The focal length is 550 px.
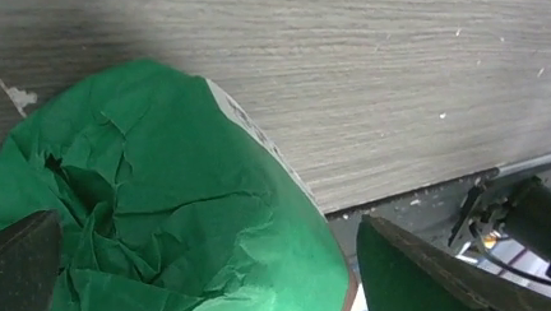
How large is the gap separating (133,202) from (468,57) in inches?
11.60

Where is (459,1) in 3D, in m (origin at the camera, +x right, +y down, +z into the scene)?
(0.107, -0.091, 0.335)

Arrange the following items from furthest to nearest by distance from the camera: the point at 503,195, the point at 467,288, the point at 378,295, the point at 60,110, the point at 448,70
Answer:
the point at 503,195
the point at 448,70
the point at 60,110
the point at 378,295
the point at 467,288

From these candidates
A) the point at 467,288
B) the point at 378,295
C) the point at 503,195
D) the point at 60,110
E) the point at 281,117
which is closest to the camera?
the point at 467,288

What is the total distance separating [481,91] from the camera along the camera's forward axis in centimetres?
42.1

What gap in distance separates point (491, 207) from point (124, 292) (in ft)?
1.553

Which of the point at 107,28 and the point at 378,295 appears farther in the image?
the point at 107,28

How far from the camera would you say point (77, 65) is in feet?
0.635

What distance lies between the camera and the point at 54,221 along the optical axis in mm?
132

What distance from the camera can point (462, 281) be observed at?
0.096 meters

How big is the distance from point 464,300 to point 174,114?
0.338 ft

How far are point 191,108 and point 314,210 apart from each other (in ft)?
0.184

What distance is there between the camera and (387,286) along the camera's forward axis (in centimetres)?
12.2

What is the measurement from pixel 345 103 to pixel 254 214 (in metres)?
0.181

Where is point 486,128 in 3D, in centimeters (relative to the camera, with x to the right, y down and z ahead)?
(16.9, -2.2, 46.6)

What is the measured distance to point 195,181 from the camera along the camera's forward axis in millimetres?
150

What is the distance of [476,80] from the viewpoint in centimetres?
40.6

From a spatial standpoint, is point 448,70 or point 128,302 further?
point 448,70

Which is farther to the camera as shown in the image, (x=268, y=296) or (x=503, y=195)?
(x=503, y=195)

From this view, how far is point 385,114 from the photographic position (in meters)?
0.351

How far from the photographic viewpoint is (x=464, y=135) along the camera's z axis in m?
0.445

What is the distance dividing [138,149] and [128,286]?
40 mm

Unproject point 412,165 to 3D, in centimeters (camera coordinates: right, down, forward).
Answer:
(9.9, 0.7, 41.5)
